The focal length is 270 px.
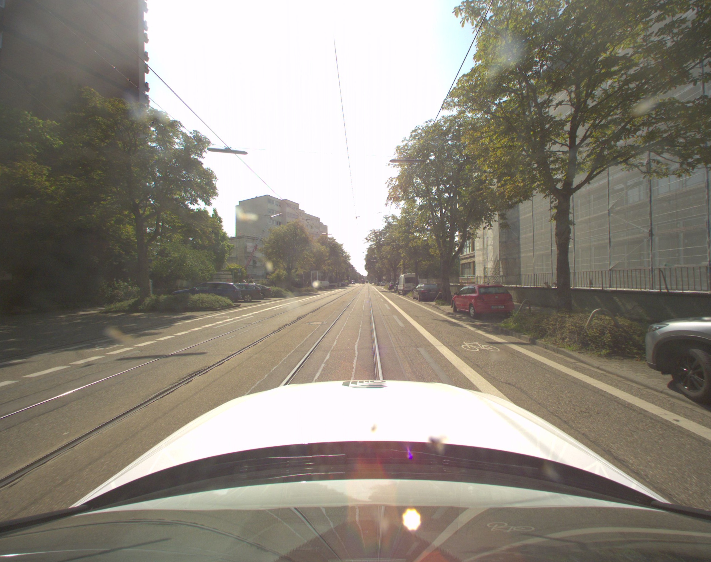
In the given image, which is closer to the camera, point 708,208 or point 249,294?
point 708,208

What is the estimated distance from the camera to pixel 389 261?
4819 centimetres

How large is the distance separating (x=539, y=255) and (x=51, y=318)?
3419 cm

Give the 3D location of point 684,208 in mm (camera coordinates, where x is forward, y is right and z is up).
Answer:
(13862, 16888, 3620)

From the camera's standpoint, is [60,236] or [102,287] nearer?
[60,236]

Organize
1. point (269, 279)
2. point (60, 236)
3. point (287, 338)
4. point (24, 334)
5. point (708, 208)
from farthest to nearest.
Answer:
point (269, 279)
point (60, 236)
point (708, 208)
point (24, 334)
point (287, 338)

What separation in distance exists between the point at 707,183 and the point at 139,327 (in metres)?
26.0

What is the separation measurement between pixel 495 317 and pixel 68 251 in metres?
21.4

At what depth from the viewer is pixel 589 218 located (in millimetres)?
19857

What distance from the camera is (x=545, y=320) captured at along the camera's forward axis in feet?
22.7

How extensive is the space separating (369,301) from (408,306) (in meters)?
4.53

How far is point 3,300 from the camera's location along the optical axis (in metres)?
13.1

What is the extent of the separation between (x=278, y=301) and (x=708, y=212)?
85.4 ft

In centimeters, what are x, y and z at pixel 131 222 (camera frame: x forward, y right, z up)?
(1498, -1291, 313)

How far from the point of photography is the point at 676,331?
142 inches

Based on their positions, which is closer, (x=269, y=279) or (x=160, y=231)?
(x=160, y=231)

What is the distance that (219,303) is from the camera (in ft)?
50.8

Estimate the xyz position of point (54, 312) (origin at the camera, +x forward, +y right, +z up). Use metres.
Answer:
(13.97, -16.04, -1.70)

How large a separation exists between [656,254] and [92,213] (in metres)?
30.0

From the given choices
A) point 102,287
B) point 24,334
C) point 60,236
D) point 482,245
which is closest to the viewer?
point 24,334

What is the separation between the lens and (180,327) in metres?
9.64

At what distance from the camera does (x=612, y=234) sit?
1792 cm

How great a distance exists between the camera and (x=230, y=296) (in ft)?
60.7
